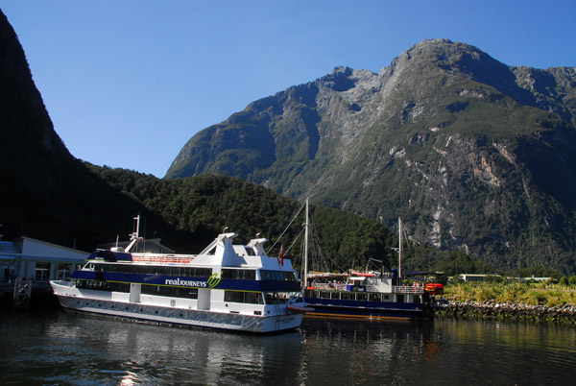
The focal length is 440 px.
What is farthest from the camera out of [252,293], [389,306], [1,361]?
[389,306]

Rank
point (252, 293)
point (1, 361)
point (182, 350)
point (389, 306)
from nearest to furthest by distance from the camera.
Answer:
1. point (1, 361)
2. point (182, 350)
3. point (252, 293)
4. point (389, 306)

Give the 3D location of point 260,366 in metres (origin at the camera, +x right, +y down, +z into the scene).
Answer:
(-1.56, 9.90, 25.39)

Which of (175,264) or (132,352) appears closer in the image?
(132,352)

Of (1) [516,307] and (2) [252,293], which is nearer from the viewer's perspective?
(2) [252,293]

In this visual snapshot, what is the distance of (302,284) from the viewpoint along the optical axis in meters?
59.0

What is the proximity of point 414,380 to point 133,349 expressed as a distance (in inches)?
673

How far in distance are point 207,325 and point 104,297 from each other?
11.7 metres

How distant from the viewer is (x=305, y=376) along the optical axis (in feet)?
77.0

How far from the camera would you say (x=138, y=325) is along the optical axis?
123ft

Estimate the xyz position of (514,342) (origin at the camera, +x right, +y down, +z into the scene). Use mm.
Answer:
(18695, 12345, 36750)

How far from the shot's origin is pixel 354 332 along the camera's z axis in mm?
40469

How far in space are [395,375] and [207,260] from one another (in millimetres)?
18309

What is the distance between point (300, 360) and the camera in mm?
27172

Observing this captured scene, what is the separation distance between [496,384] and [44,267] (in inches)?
2065

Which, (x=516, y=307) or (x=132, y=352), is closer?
(x=132, y=352)

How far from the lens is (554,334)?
4219 centimetres

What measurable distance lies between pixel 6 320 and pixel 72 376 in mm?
18540

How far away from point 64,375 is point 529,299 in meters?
61.8

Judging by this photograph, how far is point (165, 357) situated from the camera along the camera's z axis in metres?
26.4

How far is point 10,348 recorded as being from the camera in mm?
26250

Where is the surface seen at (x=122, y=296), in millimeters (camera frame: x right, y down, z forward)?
(-14812, 9231, 39750)

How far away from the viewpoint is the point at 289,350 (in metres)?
29.8
